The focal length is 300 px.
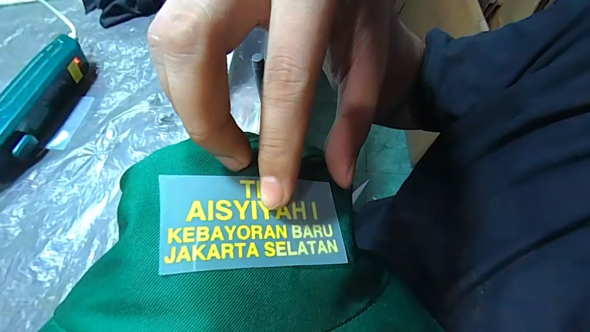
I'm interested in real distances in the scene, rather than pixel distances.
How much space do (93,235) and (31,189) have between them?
0.268 feet

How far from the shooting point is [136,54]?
0.357 meters

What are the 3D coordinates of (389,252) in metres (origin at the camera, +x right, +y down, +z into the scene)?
(0.099, 0.091, 0.318)

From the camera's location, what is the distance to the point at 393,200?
35.2 centimetres

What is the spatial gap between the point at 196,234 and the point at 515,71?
0.264m

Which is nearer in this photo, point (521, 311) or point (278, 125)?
point (278, 125)

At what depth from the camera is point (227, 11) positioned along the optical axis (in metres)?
0.094

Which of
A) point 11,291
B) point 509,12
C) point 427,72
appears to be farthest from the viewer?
point 509,12

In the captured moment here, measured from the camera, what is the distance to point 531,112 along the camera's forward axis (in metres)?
0.205

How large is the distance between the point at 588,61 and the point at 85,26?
51.2cm

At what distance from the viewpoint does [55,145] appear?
0.299m

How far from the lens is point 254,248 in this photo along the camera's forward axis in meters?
0.110

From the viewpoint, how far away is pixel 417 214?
0.961 feet

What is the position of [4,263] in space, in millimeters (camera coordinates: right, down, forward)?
(-232, 78, 242)

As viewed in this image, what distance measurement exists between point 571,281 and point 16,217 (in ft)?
1.337

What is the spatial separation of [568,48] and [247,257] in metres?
0.257

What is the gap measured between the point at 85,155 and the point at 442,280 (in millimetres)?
331

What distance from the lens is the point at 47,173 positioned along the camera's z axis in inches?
11.03

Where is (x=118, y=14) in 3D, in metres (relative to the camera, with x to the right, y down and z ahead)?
(-0.223, -0.191, 0.382)

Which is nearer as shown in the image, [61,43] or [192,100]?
[192,100]

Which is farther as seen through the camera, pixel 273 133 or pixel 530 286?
pixel 530 286

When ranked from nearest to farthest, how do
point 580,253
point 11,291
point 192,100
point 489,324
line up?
point 192,100 → point 580,253 → point 489,324 → point 11,291

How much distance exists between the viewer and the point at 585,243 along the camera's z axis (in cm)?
16.4
